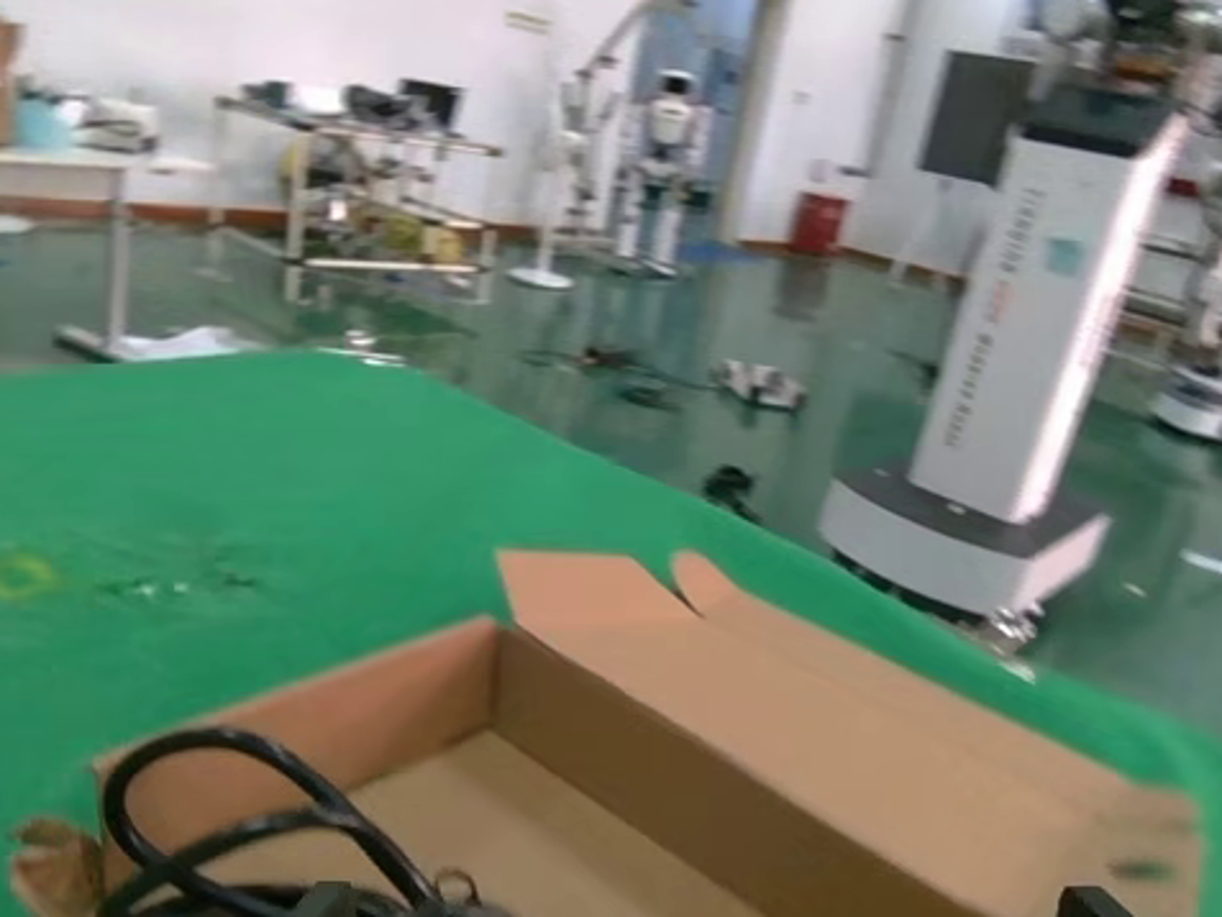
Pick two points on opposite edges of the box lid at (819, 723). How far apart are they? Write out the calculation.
Physical size ≈ 30.8 cm
Edges: (503, 566), (1196, 910)
Apparent size = √((1196 - 503)² + (910 - 566)²) = 774 px
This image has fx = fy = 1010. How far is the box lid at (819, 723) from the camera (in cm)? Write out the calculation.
Depth = focal length × physical size / apparent size = 1010 × 30.8 / 774 = 40.2 cm
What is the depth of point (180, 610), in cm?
49.2
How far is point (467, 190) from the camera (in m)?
5.187
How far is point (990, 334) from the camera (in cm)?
231.1
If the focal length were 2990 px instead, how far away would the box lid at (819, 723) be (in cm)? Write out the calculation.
Depth = focal length × physical size / apparent size = 2990 × 30.8 / 774 = 119.0 cm
